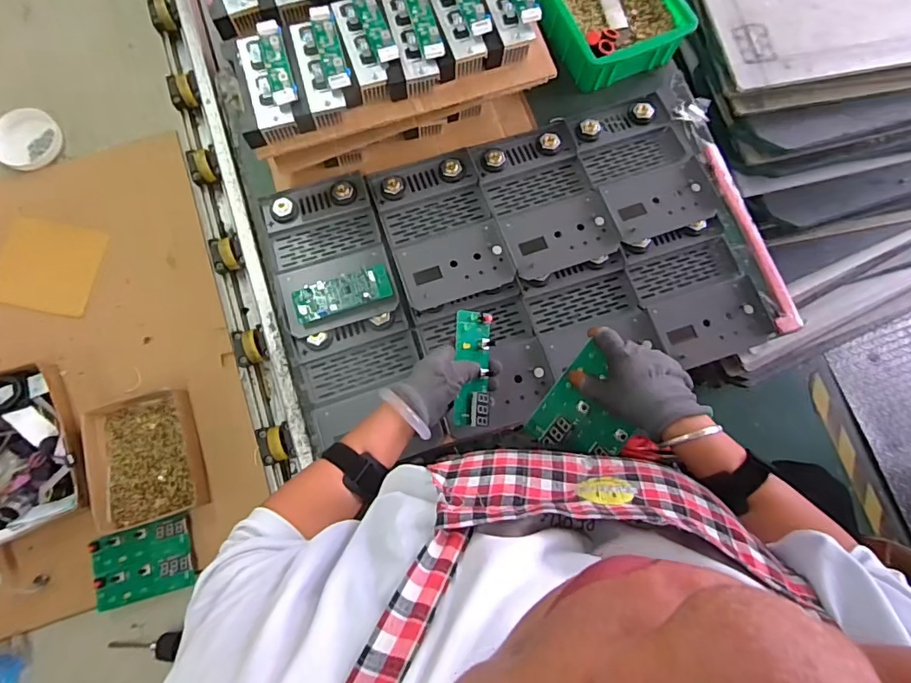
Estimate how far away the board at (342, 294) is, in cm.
66.6
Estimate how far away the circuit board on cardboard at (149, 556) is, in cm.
67.5
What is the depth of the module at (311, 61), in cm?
61.6
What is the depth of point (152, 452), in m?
0.689
